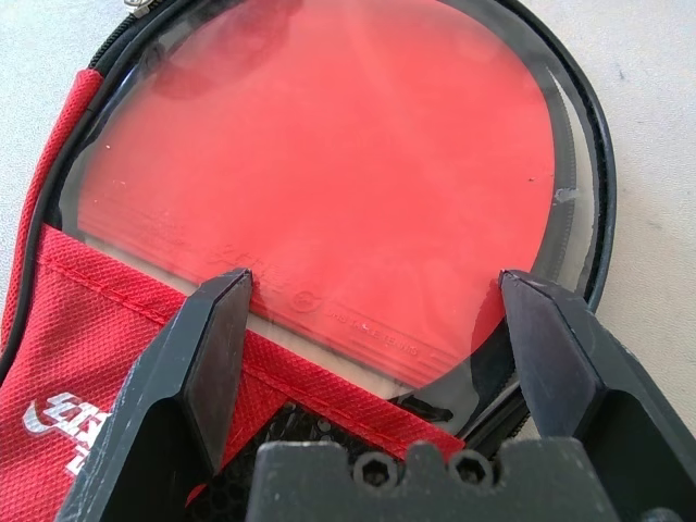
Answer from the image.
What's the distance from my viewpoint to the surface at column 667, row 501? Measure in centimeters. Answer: It's roughly 6.3 centimeters from the lens.
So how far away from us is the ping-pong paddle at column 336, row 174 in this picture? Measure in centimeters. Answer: Estimated at 14.7 centimeters.
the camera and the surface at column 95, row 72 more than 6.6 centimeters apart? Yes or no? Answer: Yes
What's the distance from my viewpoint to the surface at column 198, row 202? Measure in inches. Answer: 5.6 inches, roughly.
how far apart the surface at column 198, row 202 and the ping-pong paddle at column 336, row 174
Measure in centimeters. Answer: It comes to 4.7 centimeters.
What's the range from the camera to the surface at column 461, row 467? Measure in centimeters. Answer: Around 6.1 centimeters.
